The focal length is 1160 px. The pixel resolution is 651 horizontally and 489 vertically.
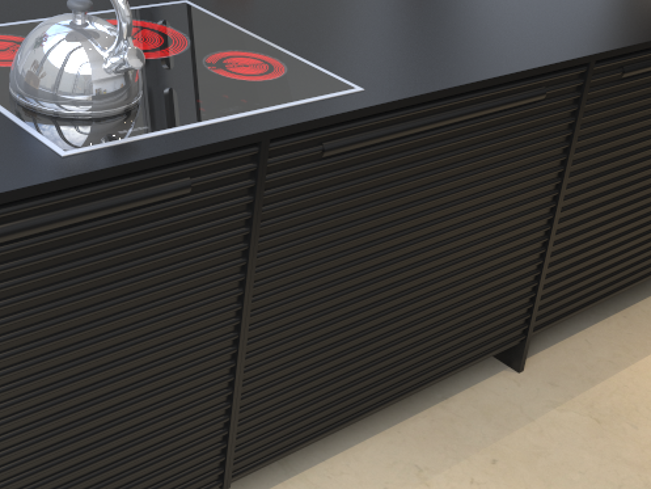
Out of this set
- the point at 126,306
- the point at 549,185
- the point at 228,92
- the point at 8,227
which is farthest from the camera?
the point at 549,185

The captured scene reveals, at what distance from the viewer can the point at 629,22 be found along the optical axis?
9.18 feet

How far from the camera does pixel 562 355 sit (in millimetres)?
3043

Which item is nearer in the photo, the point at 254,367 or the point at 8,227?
the point at 8,227

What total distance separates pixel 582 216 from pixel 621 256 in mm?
293

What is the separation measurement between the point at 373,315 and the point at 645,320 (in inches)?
45.8

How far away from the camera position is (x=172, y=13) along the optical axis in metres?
2.41

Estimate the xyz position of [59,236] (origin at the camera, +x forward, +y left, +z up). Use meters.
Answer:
(1.74, 0.39, 0.01)

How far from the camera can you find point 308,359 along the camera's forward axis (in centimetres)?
231

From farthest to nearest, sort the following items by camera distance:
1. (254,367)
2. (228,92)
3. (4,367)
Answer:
(254,367)
(228,92)
(4,367)

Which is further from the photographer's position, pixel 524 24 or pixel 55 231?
pixel 524 24

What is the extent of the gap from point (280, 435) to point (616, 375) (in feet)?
3.42

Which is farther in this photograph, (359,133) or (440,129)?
(440,129)

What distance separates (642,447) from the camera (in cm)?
274

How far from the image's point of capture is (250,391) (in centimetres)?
224

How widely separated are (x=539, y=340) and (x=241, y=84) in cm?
134

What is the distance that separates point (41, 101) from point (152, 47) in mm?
380

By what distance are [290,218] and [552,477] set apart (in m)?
0.95

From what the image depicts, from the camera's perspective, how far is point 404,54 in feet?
7.79

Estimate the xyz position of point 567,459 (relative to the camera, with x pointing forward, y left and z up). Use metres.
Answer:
(2.67, -0.55, -0.49)

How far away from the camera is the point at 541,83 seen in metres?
2.47

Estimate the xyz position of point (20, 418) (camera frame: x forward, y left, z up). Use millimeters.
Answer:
(1855, 476, -270)

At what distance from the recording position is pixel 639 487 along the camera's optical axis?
2611 millimetres
